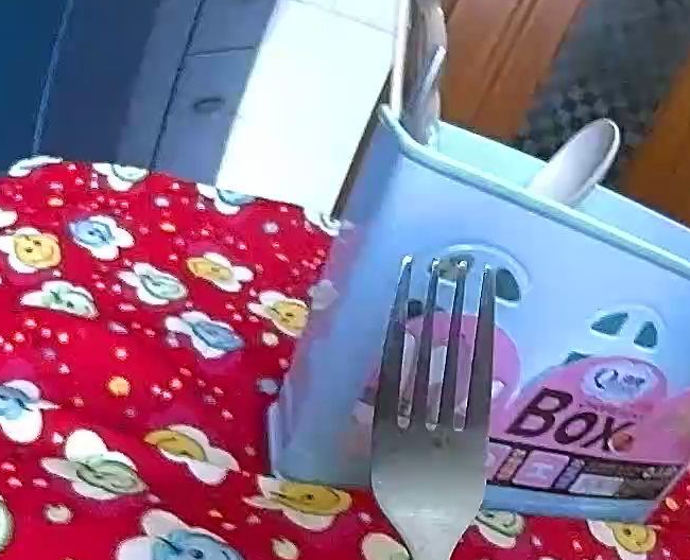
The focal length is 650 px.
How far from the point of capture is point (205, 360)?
29.8cm

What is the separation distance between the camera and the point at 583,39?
1.29m

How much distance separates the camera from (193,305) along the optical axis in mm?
338

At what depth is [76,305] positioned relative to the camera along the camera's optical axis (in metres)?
0.31

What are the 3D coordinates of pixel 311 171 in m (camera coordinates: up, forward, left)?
(0.255, 1.523, 0.081)

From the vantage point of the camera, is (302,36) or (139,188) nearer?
(139,188)

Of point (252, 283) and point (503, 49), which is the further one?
point (503, 49)

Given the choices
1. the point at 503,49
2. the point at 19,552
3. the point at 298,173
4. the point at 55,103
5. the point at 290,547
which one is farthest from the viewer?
the point at 298,173

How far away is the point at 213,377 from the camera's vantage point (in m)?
0.29

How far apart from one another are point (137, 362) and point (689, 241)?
0.832 ft

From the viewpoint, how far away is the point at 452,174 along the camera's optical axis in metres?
0.19

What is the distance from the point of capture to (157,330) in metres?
0.30

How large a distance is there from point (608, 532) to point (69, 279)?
29.1cm

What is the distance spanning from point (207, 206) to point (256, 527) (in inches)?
10.48

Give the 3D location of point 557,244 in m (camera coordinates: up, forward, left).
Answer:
(0.013, 0.198, -0.065)

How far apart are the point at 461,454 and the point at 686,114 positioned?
1.42m

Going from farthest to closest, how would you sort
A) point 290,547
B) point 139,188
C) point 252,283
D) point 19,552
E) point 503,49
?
1. point 503,49
2. point 139,188
3. point 252,283
4. point 290,547
5. point 19,552

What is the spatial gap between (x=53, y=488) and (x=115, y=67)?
784 millimetres

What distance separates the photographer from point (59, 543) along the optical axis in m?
0.17

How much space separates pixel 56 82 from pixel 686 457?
75.9 centimetres

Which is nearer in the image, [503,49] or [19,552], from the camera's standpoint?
[19,552]

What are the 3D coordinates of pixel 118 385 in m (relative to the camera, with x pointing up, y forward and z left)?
(-0.041, 0.267, 0.097)

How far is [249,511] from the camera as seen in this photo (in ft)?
0.70
